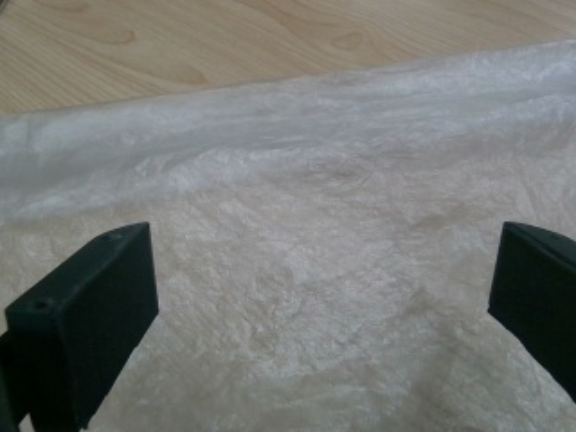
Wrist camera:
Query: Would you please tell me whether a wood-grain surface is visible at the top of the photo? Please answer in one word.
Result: Yes
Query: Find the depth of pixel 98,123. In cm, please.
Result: 16.9
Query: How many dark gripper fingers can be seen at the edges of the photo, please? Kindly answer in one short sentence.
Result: There are two dark gripper fingers.
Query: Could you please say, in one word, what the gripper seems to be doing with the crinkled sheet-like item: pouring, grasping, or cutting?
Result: Grasping
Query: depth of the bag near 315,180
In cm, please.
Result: 14.7
